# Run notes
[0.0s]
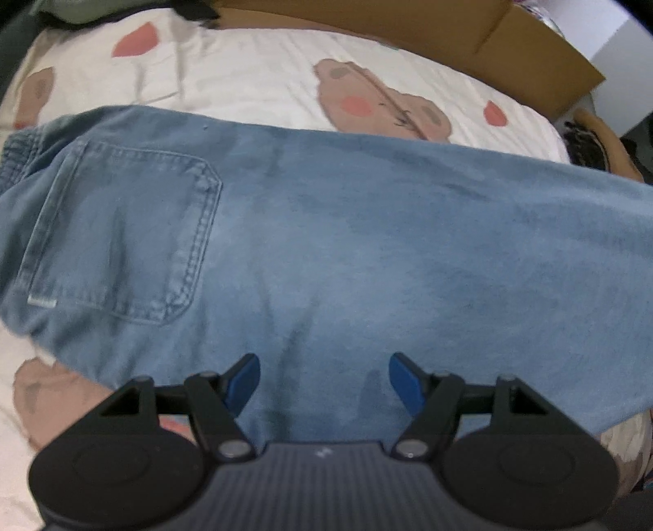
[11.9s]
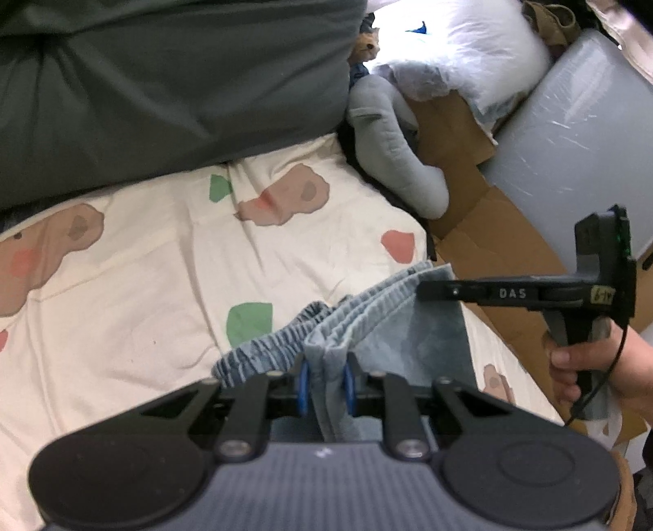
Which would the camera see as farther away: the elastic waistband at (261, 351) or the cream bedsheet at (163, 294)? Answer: the cream bedsheet
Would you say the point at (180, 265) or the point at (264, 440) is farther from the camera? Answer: the point at (180, 265)
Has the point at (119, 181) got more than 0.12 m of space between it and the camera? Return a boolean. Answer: true
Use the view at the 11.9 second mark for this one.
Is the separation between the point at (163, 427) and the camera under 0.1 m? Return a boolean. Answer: true
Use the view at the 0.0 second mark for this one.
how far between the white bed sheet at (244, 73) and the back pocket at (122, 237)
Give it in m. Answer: about 0.236 m
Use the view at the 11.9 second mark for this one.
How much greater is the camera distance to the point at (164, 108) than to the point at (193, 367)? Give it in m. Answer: about 0.038 m
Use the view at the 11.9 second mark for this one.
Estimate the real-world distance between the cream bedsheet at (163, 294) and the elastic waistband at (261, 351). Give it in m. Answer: about 0.116 m
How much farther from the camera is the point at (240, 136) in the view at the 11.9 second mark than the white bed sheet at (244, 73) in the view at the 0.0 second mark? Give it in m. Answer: 0.071 m
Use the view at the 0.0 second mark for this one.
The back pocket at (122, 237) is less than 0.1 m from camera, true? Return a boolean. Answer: false
